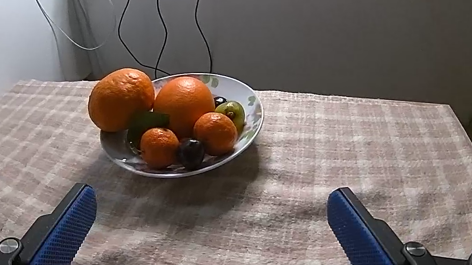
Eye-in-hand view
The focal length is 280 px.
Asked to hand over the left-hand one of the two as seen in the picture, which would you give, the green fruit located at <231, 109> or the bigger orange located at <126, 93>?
the bigger orange
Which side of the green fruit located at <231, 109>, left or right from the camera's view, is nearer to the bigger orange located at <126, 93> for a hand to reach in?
left
